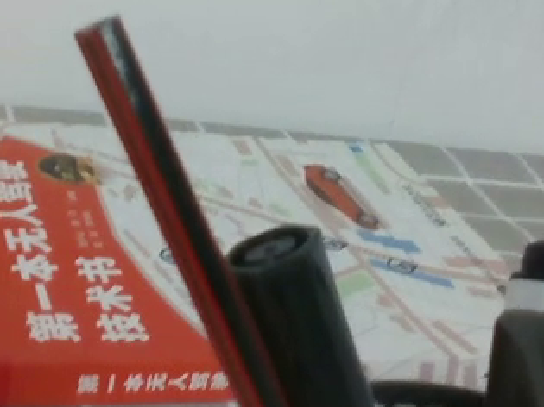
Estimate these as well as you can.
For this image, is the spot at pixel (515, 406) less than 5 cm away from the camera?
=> No
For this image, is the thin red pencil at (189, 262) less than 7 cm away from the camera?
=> No
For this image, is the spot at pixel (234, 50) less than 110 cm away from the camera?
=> Yes
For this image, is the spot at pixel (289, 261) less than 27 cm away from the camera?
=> Yes
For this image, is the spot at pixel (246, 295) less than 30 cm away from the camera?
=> Yes
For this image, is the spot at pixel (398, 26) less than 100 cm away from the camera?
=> Yes
